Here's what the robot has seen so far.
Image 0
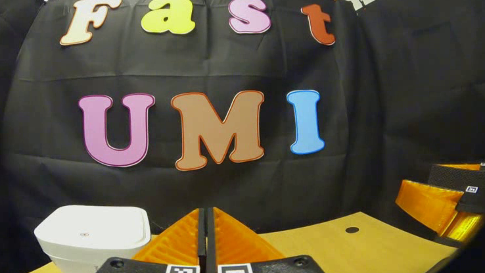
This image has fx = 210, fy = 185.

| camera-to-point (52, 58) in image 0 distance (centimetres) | 54 |
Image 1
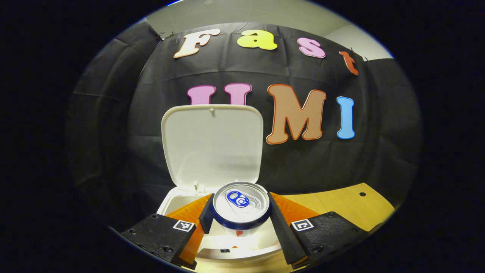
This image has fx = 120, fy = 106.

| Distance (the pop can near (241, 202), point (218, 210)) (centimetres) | 3 |
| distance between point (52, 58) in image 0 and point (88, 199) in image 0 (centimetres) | 69 |
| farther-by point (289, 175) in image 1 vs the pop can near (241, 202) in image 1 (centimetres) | 47 |
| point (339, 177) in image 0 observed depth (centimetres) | 80 |
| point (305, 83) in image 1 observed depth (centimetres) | 48 |
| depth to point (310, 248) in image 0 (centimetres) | 59 |
